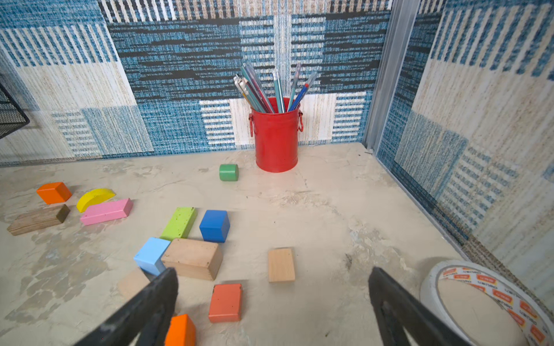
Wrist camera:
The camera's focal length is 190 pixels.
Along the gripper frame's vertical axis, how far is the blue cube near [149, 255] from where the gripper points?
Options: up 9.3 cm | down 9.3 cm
down 9.3 cm
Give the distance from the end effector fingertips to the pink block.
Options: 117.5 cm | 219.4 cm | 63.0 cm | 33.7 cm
33.7 cm
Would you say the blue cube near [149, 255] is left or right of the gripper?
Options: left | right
left
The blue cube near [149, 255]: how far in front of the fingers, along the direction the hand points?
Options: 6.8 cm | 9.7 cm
9.7 cm
